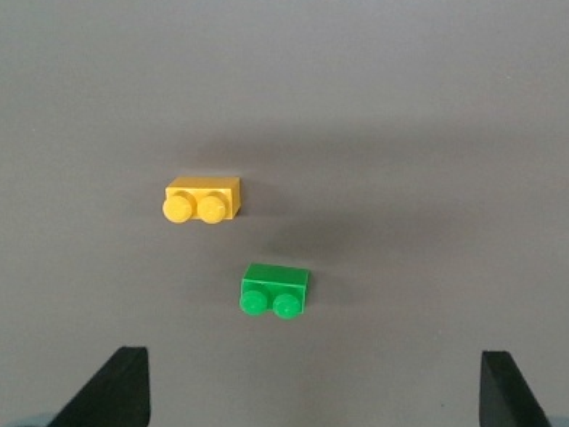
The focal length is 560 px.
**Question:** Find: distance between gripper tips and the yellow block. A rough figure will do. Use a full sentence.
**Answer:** The straight-line distance between the gripper tips and the yellow block is 369 millimetres.

